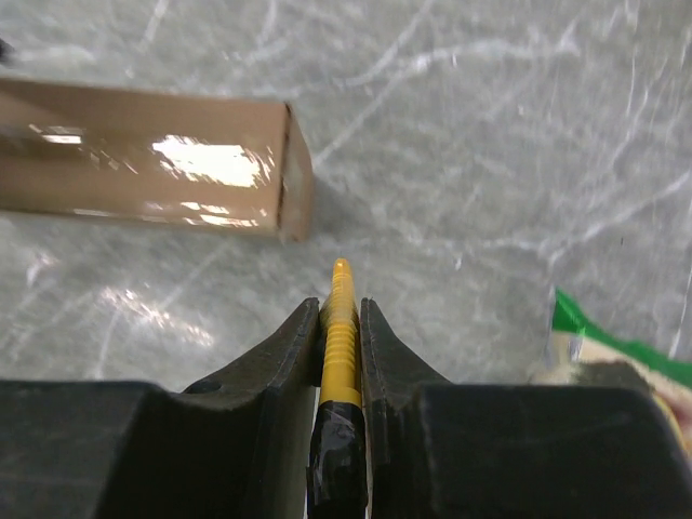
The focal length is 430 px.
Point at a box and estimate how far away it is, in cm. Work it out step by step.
Pixel: (210, 162)
Edges: (149, 220), (160, 94)
Size in the image = √((160 − 149)² + (220 − 94)²) = 126 px
Actual size ≈ 6.0 cm
Distance = focal length × actual size ÷ size in the image = 430 × 6.0 ÷ 126 = 20.5 cm
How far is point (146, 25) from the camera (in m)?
0.38
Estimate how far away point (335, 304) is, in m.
0.15
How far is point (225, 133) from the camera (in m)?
0.20
